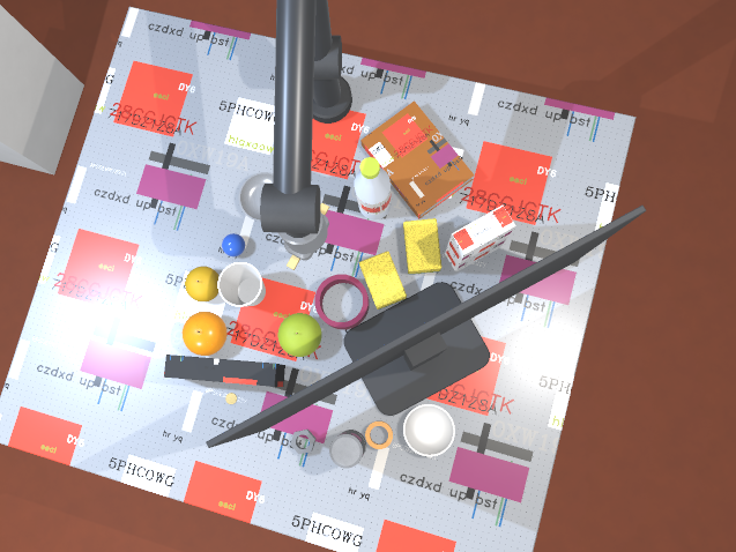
Is distance camera to the monitor at (407, 314) smaller than 2 m?
Answer:
yep
Need depth of the box at (224, 371) from the camera. (in meters)
Answer:
1.22
Camera-to-book at (417, 159) range (meters)?
Answer:
1.33
Depth of pixel (265, 42) from the viewer (meters)?
Answer:
1.41
How far from the camera would you say pixel (447, 172) is (meters)?
Answer:
1.32
How much distance separates the camera from pixel (392, 398) (meters)?
Answer:
1.29
In this picture, how far from the camera is pixel (260, 173) (meters)?
Answer:
1.35
